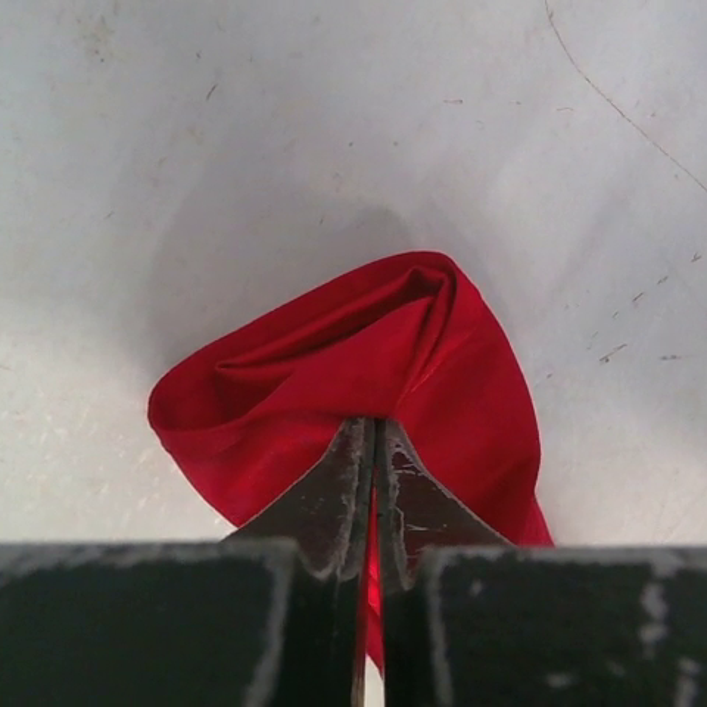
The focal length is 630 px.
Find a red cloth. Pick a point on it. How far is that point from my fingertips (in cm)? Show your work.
Where the fingertips would meet: at (376, 432), depth ≈ 14.9 cm
Red cloth: at (386, 346), depth ≈ 14.4 cm
Ahead = object depth − fingertip depth = 14.4 − 14.9 = -0.5 cm
Right of the fingertips ≈ 0.2 cm
Down from the fingertips ≈ -2.0 cm
Total distance = √(ahead² + right² + down²) = √((-0.5)² + 0.2² + (-2.0)²) = 2.1 cm
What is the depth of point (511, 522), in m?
0.187
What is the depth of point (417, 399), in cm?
15.1
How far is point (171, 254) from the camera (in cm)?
14.0
